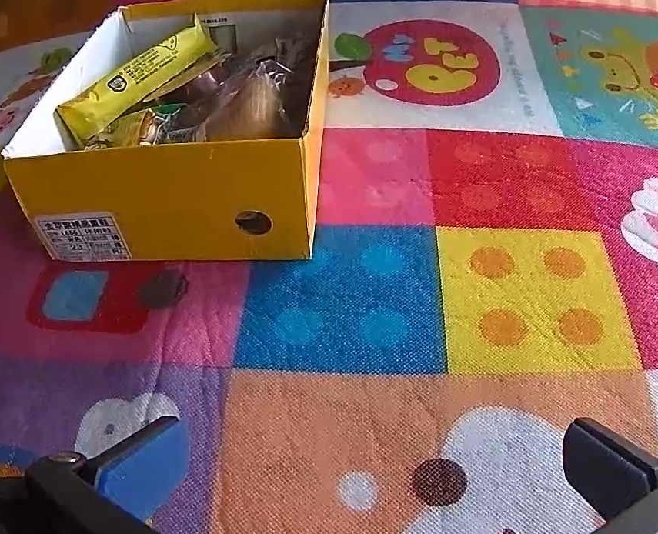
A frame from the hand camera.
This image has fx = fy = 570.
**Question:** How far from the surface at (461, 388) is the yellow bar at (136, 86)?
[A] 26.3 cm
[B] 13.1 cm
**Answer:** [A]

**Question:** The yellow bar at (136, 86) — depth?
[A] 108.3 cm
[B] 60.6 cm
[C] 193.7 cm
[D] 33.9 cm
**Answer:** [D]

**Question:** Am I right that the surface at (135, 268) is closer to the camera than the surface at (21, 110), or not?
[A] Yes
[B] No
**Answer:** [A]

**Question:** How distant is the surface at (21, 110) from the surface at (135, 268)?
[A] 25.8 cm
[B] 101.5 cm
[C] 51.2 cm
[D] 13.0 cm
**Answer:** [A]

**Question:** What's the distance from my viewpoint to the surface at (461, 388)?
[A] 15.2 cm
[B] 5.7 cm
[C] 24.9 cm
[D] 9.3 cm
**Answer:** [C]

